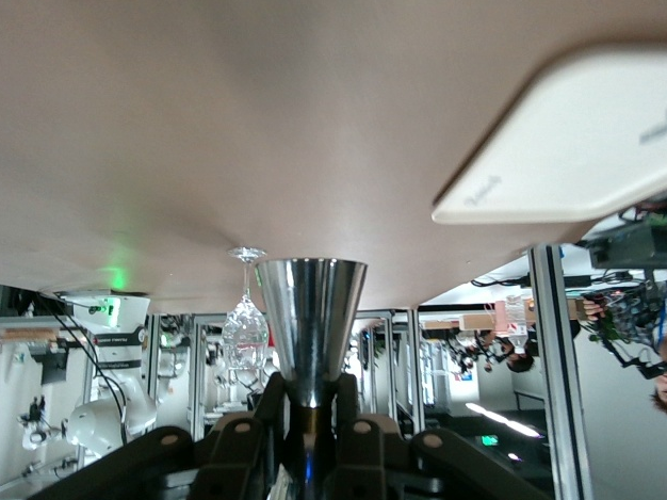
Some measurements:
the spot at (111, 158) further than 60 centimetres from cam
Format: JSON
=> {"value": false}
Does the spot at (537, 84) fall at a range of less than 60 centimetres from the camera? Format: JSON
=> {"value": true}
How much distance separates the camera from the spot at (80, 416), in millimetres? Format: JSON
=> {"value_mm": 1039}
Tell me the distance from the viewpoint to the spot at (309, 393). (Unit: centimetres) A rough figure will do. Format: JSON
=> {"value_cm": 14}
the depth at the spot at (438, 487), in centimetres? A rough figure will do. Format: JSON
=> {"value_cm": 10}
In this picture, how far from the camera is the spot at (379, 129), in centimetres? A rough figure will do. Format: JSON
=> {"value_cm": 32}
